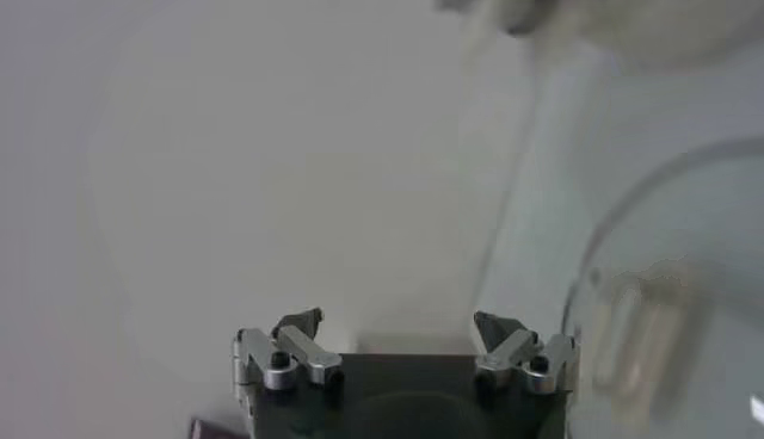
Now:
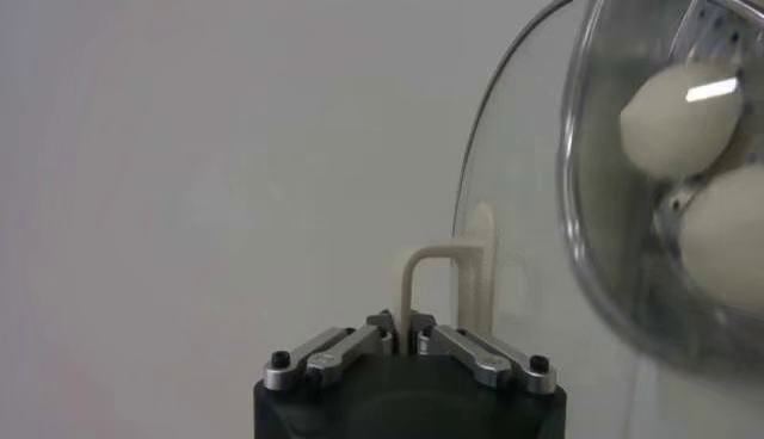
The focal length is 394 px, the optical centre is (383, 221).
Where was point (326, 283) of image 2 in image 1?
[269, 84]
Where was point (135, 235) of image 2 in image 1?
[101, 21]
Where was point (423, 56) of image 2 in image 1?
out of view
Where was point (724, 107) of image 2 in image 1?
out of view
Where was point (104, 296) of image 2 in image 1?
[73, 76]
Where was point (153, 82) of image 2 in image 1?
out of view
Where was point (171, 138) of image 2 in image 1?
out of view
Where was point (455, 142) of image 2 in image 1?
out of view
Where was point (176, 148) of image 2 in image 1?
out of view
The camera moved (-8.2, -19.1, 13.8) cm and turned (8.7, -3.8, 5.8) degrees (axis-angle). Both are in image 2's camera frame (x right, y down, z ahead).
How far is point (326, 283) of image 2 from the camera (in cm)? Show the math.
Same point in image 1: (269, 84)
Lens distortion: small
Without the rotation = (269, 84) rotated by (-8.7, 3.8, -5.8) degrees = (291, 160)
Shift in y = 160 − 283 = -123 px
Pixels from centre = 160 − 221 = -61 px
Depth = (focal length × move down − pixels from centre × move ahead) ÷ shift = (394 × (-19.1) − (-61) × 13.8) ÷ (-123) = (-7525.4 − (-841.8)) ÷ (-123) = -6683.6 ÷ (-123) = 54.3 cm
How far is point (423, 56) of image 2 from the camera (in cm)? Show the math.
Same point in image 1: out of view, so can't triangulate
Depth by eye ≈ 50.7 cm
